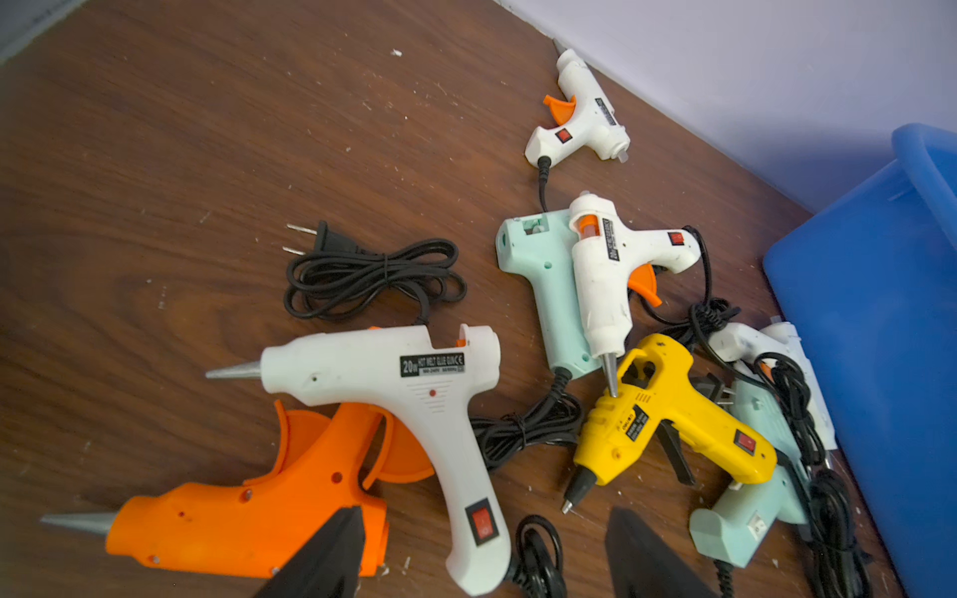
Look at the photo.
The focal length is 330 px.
Query: What lateral offset separates the white glue gun @ (x=384, y=368) from the gripper's fingertips? (in centimetres)
Result: 4.1 centimeters to the left.
Query: What lateral offset separates the orange trigger @ (x=643, y=281) from the gripper's fingertips? (in centimetres)
Result: 11.5 centimeters to the right.
Query: What lateral offset separates the mint glue gun @ (x=729, y=528) from the gripper's fingertips? (in centimetres)
Result: 15.7 centimeters to the right.
Query: What lateral offset separates the yellow glue gun @ (x=659, y=405) from the gripper's fingertips? (in centimetres)
Result: 11.5 centimeters to the right.
Query: gripper pushed 7.6 centimeters where it points... still short of the yellow glue gun @ (x=659, y=405)?
Result: Yes.
Query: Given the gripper's current pointing direction, how far ahead of the fingertips is the mint glue gun @ (x=729, y=528)? (in centimetres)
Result: 7.0 centimeters.
Query: Along the gripper's forward direction, how far do the fingertips have left to the orange trigger @ (x=643, y=281)? (in centimetres)
Result: 15.9 centimeters.
Query: How far must I push the gripper forward so the fingertips line up with the white glue gun @ (x=384, y=368)? (in centimetres)
Result: 5.8 centimeters.
